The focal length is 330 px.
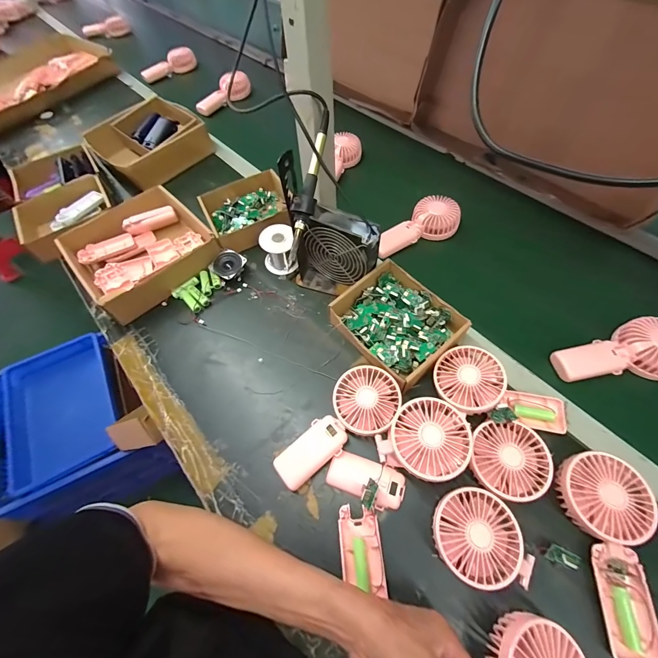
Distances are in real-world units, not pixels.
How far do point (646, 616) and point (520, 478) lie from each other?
6.15 inches

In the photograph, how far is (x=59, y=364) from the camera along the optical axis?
3.180ft

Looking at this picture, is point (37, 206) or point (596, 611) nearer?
point (596, 611)

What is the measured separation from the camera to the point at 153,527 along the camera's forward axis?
1.077ft

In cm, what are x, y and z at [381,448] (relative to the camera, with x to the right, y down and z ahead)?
(6.2, 13.8, 39.1)

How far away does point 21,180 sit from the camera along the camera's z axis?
0.68 metres

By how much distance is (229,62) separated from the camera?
1066 mm

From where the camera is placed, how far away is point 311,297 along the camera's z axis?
55.8cm

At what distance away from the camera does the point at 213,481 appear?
0.43 meters

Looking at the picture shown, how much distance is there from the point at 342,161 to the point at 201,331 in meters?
0.48

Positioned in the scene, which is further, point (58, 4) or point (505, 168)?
point (58, 4)

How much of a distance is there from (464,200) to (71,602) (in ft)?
2.57

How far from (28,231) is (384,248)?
0.72 metres

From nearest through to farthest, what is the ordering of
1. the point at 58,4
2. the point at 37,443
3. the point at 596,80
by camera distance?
the point at 596,80 < the point at 37,443 < the point at 58,4

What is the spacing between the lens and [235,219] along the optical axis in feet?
2.07

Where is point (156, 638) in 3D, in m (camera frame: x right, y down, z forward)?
(-0.125, 0.223, 0.254)

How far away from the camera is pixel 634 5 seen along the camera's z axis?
46.6cm

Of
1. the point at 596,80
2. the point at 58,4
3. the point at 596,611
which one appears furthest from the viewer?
the point at 58,4

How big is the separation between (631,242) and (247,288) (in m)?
0.68

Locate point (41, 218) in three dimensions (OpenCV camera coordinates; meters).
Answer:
(-0.593, -0.233, 0.666)

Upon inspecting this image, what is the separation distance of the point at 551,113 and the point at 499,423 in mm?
630

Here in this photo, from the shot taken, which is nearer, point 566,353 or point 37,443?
point 566,353

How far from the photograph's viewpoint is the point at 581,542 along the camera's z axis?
0.38m
